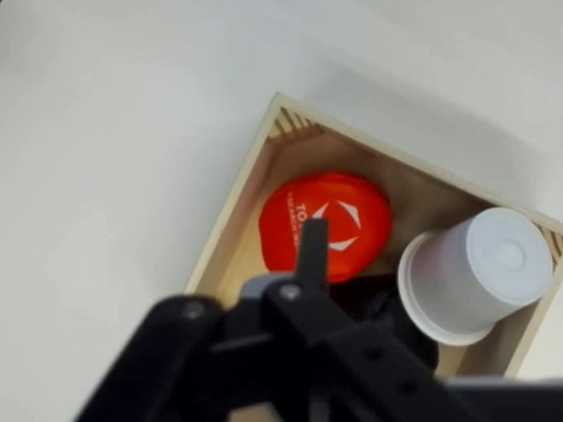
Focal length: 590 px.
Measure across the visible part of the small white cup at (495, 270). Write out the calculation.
True size: about 6.1 cm
Edge pixels: (403, 305), (549, 250)
Apparent size = sqrt((549 - 403)^2 + (305 - 250)^2) = 156 px
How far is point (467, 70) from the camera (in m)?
0.295
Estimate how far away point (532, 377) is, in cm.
29.9
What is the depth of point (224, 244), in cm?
25.5
